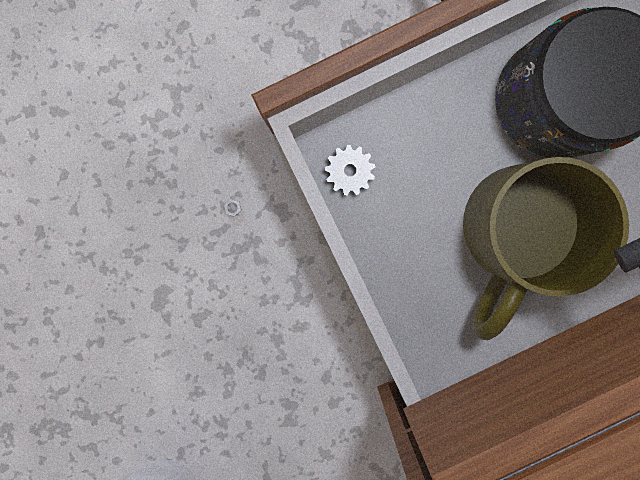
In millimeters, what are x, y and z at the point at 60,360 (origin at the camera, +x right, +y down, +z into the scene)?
(-165, 76, 667)

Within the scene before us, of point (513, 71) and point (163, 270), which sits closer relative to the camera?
point (513, 71)

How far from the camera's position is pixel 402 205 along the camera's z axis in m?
0.654

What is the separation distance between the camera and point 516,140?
636mm

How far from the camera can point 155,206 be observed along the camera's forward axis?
0.664 meters

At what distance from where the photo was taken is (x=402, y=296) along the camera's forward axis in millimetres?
656

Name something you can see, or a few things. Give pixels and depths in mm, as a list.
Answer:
- mug (542,234): 651 mm
- jar (574,85): 532 mm

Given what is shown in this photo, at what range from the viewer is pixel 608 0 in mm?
650

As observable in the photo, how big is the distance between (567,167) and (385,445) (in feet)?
0.708

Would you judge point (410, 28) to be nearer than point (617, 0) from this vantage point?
Yes

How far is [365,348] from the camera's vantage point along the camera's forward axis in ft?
2.189

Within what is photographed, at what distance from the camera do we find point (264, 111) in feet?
1.714

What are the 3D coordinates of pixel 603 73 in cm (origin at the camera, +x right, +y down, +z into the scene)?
(14.3, -8.4, 53.2)

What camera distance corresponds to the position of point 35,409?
2.192 feet

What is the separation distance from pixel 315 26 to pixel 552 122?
0.186 m

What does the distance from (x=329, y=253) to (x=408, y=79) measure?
0.121 meters

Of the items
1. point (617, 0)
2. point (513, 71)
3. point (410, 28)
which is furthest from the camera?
point (617, 0)

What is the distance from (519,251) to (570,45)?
160mm
